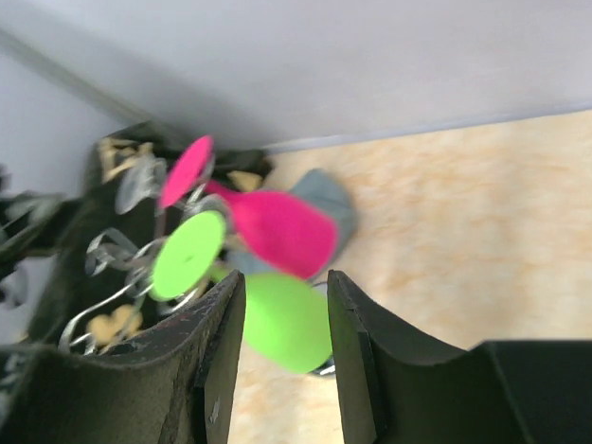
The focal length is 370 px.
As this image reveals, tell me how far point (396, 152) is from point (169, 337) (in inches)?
23.63

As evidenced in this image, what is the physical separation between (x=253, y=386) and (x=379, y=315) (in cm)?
60.0

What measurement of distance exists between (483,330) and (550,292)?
0.282 feet

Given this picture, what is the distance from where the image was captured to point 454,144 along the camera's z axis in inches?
22.27

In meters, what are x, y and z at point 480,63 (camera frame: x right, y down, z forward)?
(0.234, -0.200, 0.467)

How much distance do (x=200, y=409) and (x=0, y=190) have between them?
0.564 metres

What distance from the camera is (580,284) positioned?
40.1cm

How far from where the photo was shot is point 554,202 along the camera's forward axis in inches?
17.64

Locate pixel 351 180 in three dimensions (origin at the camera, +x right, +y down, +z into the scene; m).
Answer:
(0.100, -0.075, 0.669)

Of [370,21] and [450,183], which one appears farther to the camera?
[450,183]

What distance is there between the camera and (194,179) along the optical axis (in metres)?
0.317

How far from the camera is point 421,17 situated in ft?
1.414

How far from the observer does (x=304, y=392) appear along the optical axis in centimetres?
56.3

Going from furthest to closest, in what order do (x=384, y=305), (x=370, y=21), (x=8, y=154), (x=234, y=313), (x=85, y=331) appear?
(x=8, y=154) → (x=85, y=331) → (x=384, y=305) → (x=370, y=21) → (x=234, y=313)

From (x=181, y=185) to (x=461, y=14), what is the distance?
0.360 meters

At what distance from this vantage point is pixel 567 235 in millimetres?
426

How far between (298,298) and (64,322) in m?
0.518

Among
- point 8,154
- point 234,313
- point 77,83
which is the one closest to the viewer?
point 234,313

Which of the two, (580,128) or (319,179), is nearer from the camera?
(580,128)

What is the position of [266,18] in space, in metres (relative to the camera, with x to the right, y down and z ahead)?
(-0.040, -0.275, 0.500)

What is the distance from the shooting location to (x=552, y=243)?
0.433m

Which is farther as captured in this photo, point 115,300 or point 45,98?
point 45,98

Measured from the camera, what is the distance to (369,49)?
0.503 m
